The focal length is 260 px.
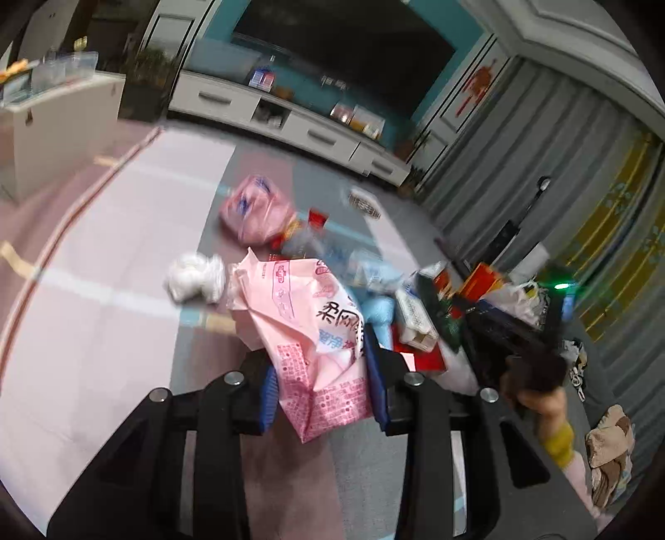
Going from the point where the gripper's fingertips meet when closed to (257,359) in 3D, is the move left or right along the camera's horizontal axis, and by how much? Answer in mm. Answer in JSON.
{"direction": "left", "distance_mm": 25}

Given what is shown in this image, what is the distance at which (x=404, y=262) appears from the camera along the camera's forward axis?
0.455 m

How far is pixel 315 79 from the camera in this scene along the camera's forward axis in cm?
162.3

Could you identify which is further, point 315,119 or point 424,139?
point 424,139

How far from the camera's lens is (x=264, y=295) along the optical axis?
0.356ft

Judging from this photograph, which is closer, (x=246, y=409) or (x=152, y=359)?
(x=246, y=409)

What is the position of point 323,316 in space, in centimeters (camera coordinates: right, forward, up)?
(0.0, 10.9, -2.1)

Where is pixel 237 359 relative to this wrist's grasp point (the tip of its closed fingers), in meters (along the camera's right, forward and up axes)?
(-0.068, 0.056, -0.038)

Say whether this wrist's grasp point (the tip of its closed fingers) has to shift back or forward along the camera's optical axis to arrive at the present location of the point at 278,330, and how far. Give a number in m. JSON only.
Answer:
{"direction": "back", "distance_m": 0.030}

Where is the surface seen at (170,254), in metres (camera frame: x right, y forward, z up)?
(-0.148, 0.218, 0.013)

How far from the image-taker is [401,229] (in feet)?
6.111

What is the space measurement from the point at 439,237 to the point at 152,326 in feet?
8.164

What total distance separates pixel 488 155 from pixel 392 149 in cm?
101.7

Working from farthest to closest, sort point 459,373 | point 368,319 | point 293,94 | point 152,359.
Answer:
point 293,94
point 459,373
point 368,319
point 152,359

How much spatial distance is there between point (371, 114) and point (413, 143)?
20.25 inches

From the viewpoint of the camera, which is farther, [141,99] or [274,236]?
[141,99]

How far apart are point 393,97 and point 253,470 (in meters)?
2.424

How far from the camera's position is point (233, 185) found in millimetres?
355

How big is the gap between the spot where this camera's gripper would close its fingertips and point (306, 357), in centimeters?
3.4

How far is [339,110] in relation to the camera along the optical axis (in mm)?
1869

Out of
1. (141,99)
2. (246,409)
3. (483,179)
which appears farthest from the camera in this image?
(483,179)

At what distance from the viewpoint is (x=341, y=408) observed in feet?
0.284

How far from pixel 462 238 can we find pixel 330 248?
2431mm

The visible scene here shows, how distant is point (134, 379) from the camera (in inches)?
5.09

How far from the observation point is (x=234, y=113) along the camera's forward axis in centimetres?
144.3

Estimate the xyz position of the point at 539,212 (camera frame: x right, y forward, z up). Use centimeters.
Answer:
(180.1, 151.5, 46.3)

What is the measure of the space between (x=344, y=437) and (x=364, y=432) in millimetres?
23
